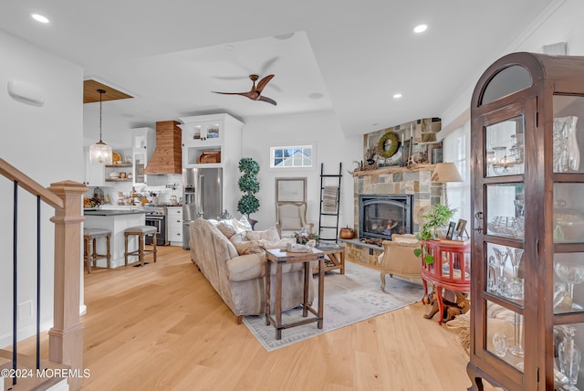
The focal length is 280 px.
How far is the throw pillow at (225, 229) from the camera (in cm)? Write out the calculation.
Opposite edges: (219, 221), (233, 235)
Real size: about 24.5 cm
Size in the image = sqrt((233 - 219)^2 + (235 - 221)^2) = 20 px
Distance from the camera = focal length * real size / size in the image = 280 * 24.5 / 20 = 343.0 cm
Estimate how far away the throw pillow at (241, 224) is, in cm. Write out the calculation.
Opposite edges: (230, 220), (252, 230)
Real size: about 37.8 cm
Size in the image = sqrt((252 - 230)^2 + (230 - 220)^2) = 24 px
Distance from the camera = focal length * real size / size in the image = 280 * 37.8 / 24 = 441.0 cm
